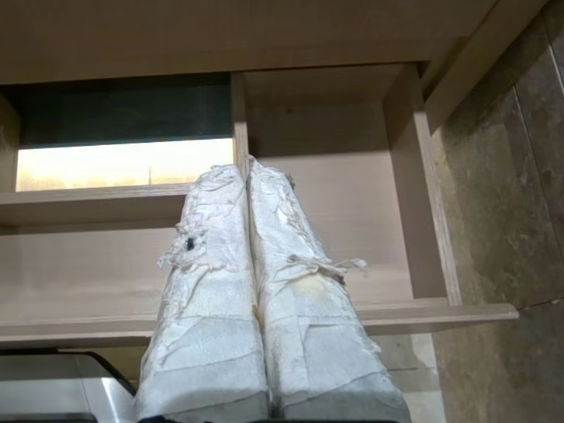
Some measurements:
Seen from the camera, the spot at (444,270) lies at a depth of 72.7 cm.
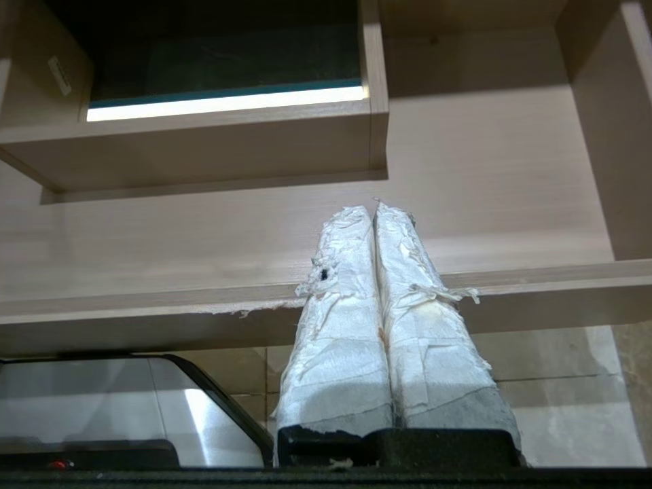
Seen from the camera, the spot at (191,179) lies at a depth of 53.8 cm.
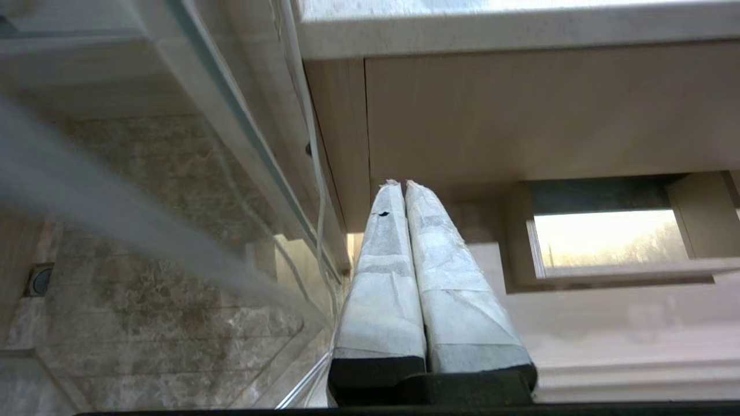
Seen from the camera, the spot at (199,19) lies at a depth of 22.9 cm.
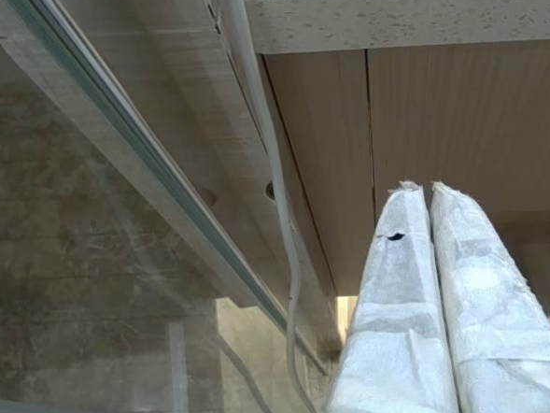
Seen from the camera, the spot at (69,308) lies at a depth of 107.3 cm.
